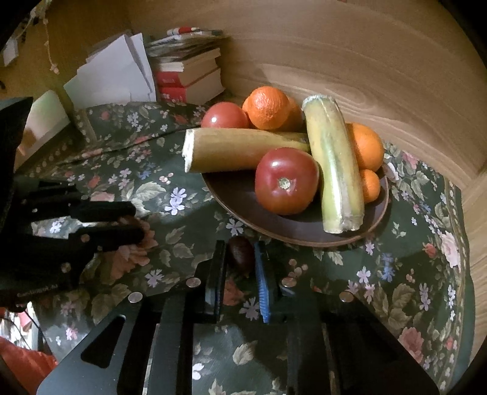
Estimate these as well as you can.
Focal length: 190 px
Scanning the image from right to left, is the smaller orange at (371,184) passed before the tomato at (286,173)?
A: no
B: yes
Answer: B: yes
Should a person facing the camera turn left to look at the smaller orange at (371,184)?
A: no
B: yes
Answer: B: yes
